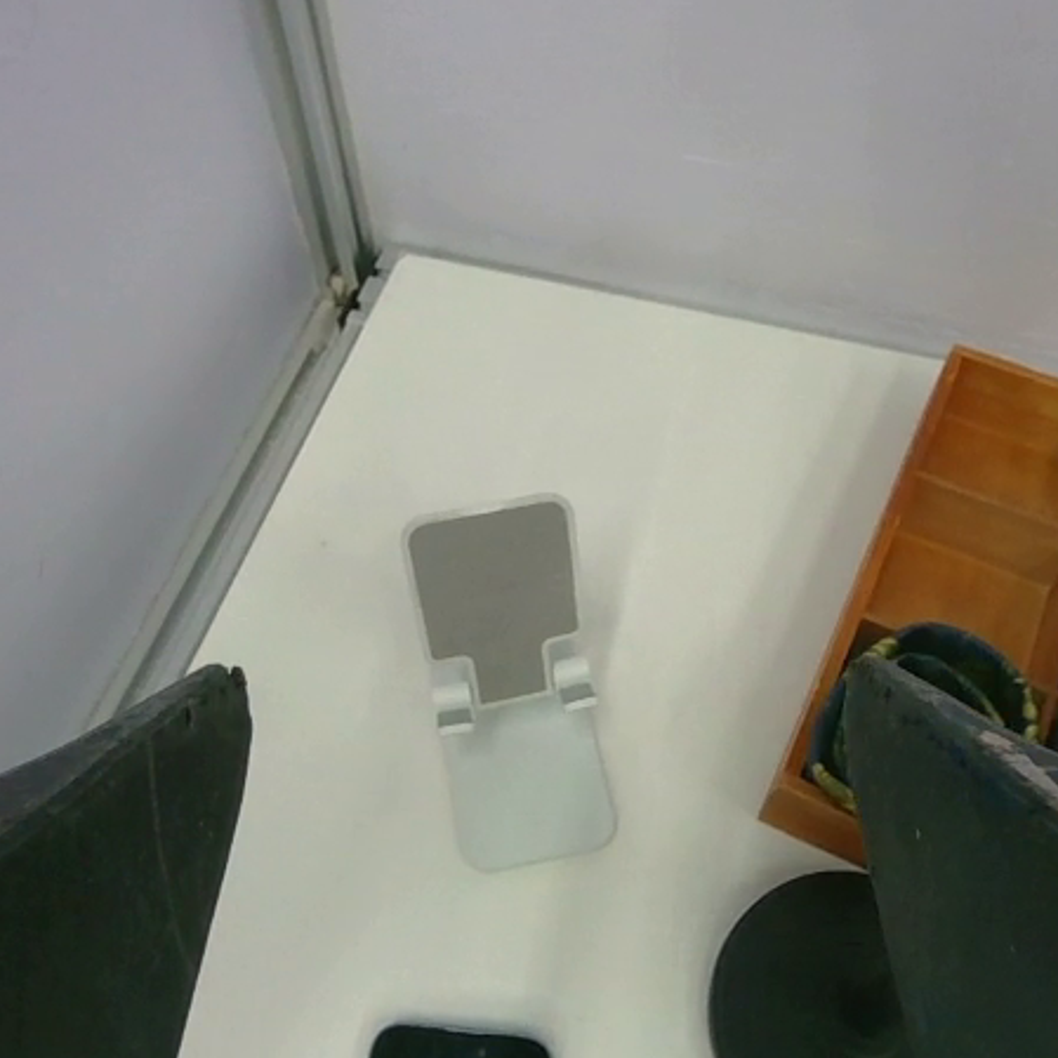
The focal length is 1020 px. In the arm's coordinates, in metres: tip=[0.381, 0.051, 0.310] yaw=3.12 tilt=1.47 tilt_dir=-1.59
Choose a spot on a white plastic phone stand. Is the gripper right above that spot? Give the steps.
White plastic phone stand: at (488, 557)
Spot straight below the gripper: (557, 1027)
Error right in the picture ≈ -0.024 m
Error up in the picture ≈ 0.146 m
Picture right, in the arm's axes = (cos(yaw), sin(yaw)) = (cos(3.12), sin(3.12)) = (-1.000, 0.022)
Picture up, in the arm's axes = (-sin(yaw), cos(yaw)) = (-0.022, -1.000)
Move = error right × picture right + error up × picture up = -0.024 × (-1.000, 0.022) + 0.146 × (-0.022, -1.000) = (0.021, -0.147) m
New position = tip + move = (0.381, 0.051) + (0.021, -0.147) = (0.402, -0.096) m
Distance to move = √(0.021² + (-0.147)²) = 0.148 m
Lined up (within 0.02 m)? 0.148 ≥ 0.02, so no
